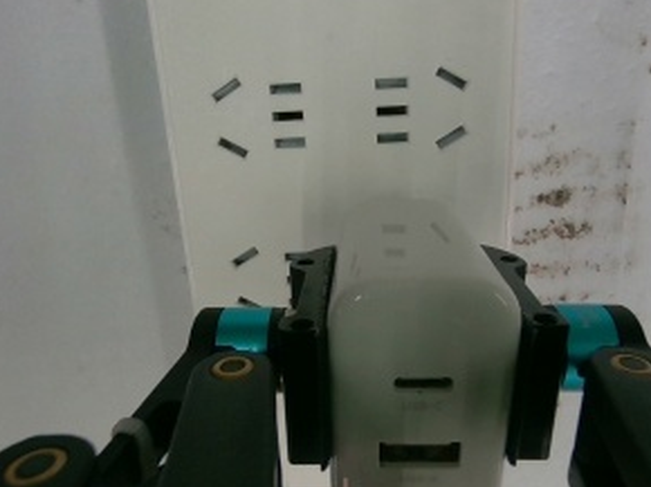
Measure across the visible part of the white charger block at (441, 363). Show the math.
True size ≈ 2.9 cm
Edges: (331, 363), (515, 363)
Size in the image = 515 − 331 = 184 px
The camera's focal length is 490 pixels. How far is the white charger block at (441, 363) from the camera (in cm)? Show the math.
Distance from the camera = focal length × true size ÷ size in the image = 490 × 2.9 ÷ 184 = 7.7 cm
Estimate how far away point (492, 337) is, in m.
0.07
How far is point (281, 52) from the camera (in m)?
0.11
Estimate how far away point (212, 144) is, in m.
0.12
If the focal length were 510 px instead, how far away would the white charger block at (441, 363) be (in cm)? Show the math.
Distance from the camera = focal length × true size ÷ size in the image = 510 × 2.9 ÷ 184 = 8.0 cm
